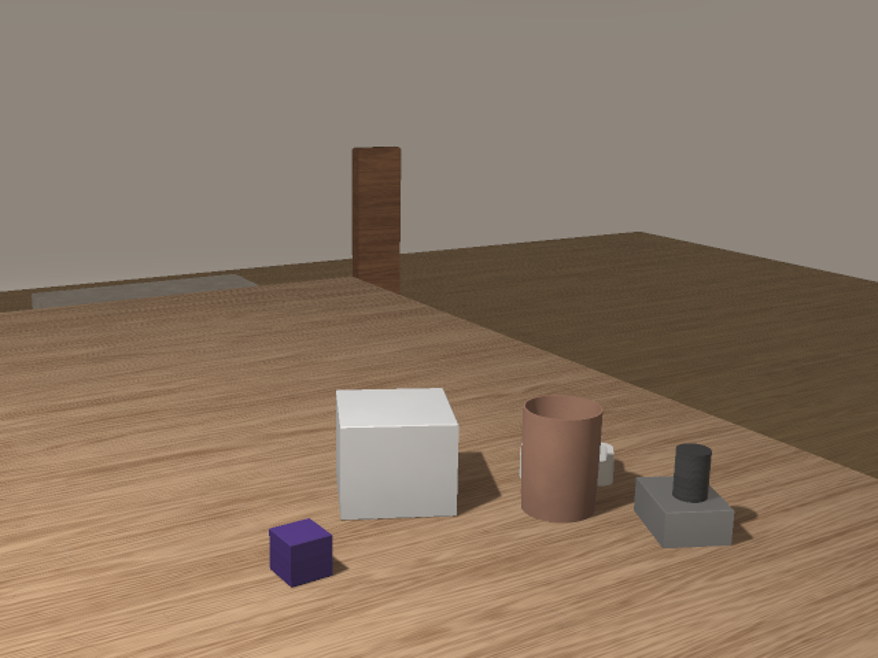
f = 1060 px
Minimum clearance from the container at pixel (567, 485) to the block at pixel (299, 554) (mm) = 159
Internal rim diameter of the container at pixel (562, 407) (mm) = 53
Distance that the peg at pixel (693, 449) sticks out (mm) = 34
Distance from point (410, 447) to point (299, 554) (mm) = 122
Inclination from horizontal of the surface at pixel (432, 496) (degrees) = 90
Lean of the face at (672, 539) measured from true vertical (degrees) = 0
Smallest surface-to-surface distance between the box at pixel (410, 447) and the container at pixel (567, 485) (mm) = 47
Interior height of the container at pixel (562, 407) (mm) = 68
